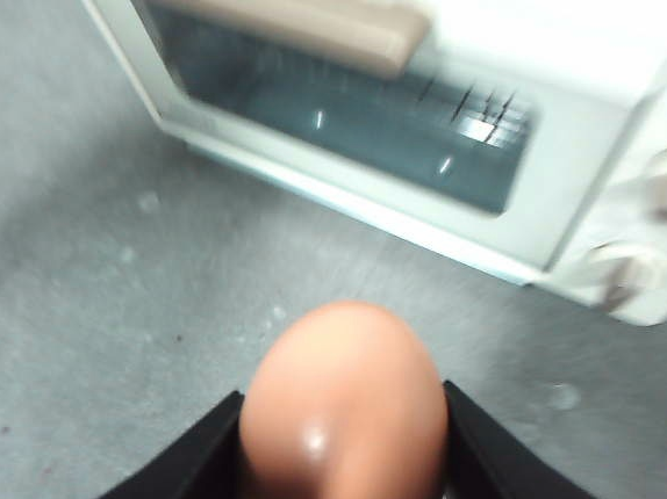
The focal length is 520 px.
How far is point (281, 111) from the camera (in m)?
0.401
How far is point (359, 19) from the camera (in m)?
0.187
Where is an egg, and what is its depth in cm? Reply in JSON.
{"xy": [344, 418], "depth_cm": 8.8}
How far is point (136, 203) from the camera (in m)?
0.403
